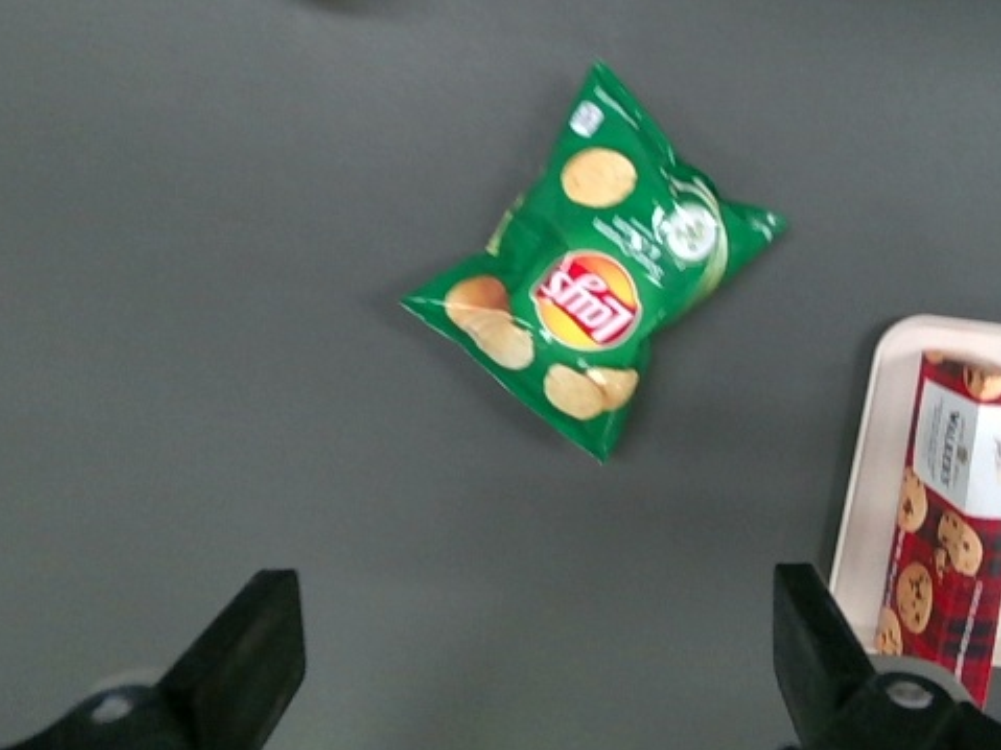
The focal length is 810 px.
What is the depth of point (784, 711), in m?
0.64
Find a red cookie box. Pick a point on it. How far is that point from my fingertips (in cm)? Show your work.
Where the fingertips would meet: pixel (531, 569), depth ~ 16.3 cm
Red cookie box: pixel (968, 450), depth ~ 52.1 cm
Ahead = object depth - fingertip depth = 52.1 - 16.3 = 35.8 cm
Right of the fingertips ~ 25.6 cm
Down from the fingertips ~ 3.8 cm
Straight-line distance = sqrt(ahead**2 + right**2 + down**2) = sqrt(35.8**2 + 25.6**2 + 3.8**2) = 44.2 cm
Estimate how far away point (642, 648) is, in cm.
62.4
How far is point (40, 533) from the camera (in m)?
0.59
